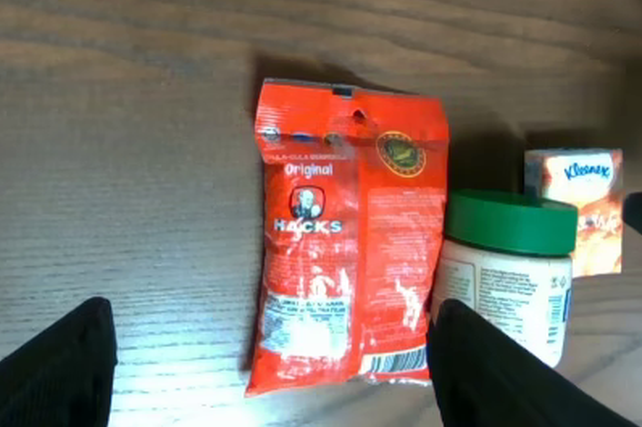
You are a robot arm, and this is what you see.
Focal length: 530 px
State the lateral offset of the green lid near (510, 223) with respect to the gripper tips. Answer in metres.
right: 0.118

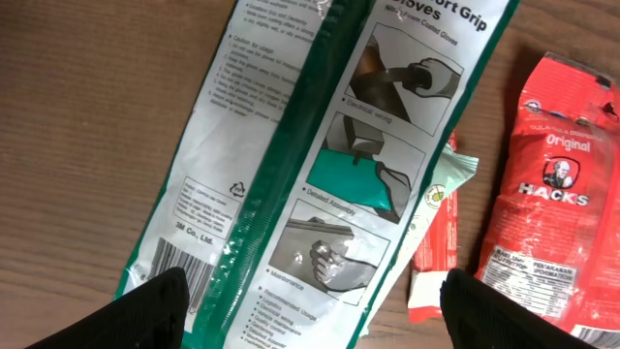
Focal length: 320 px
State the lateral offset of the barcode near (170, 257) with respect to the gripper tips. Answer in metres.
left: 0.075

